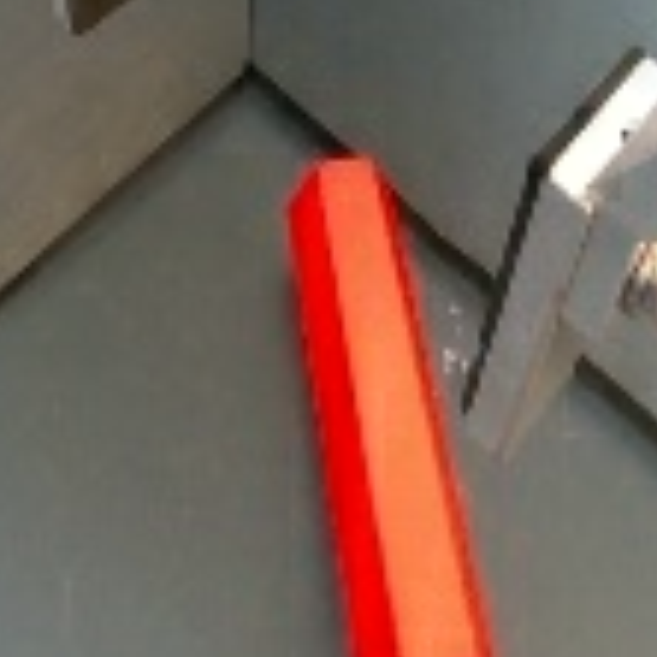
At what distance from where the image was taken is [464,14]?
366mm

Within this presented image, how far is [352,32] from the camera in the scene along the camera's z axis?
38.6 centimetres

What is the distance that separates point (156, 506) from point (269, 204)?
11.3cm

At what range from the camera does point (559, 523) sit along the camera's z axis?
1.069 ft

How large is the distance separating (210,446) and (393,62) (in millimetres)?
140

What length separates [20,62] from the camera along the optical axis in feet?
1.127

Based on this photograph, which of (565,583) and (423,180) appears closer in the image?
(565,583)

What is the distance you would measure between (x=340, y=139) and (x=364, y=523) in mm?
148

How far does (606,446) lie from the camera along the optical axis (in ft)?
1.120

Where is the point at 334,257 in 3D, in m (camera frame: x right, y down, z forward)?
(0.001, -0.018, 0.324)

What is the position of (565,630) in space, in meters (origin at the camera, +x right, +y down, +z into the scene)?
(0.076, 0.073, 0.308)

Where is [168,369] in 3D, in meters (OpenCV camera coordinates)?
(-0.060, 0.012, 0.340)

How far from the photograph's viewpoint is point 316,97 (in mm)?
394

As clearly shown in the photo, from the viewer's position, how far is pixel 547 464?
1.103 feet

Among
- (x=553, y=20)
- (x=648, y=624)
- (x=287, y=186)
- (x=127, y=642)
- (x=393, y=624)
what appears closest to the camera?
(x=393, y=624)

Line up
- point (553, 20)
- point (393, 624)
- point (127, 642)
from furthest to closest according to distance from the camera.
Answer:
point (553, 20), point (127, 642), point (393, 624)

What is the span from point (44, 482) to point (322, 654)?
105mm

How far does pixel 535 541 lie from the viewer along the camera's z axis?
32.2 cm

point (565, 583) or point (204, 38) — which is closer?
point (565, 583)

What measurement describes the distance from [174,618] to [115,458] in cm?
5.1

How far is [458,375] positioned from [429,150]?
0.073 metres

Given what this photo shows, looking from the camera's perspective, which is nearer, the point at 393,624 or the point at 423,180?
the point at 393,624

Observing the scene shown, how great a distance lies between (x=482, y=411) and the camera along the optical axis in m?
0.135
